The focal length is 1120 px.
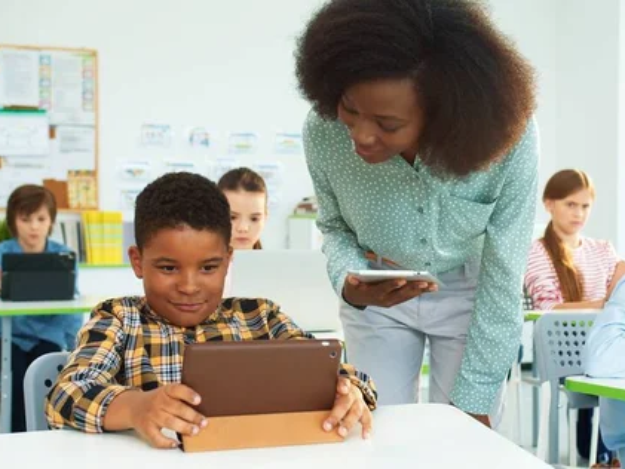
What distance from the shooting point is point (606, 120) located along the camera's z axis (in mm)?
6874

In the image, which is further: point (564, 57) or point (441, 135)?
point (564, 57)

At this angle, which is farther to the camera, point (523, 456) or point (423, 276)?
point (423, 276)

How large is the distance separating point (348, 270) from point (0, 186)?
14.8ft

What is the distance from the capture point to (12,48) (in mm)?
6378

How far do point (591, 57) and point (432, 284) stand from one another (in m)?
5.33

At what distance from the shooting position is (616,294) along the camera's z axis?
2445 mm

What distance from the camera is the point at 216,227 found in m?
2.09

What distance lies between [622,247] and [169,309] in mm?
5211

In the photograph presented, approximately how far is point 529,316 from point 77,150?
3.20m

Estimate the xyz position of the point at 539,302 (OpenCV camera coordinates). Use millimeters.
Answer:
(970, 289, 4773)

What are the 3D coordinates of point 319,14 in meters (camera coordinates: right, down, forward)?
(0.01, -0.40, 2.05)

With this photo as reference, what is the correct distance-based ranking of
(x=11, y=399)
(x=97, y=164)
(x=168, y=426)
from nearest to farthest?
(x=168, y=426) → (x=11, y=399) → (x=97, y=164)

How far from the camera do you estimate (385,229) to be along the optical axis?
2300 millimetres

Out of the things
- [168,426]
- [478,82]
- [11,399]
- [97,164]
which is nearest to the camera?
[168,426]

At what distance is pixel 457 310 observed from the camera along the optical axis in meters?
2.34

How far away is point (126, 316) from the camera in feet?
6.45

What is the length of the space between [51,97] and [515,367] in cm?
320

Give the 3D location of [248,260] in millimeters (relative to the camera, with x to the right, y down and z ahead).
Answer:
(-205, 83, 3614)

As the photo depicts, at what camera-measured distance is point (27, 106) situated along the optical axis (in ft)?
21.0

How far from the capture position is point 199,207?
6.81 feet

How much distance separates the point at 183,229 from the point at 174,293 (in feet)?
0.40
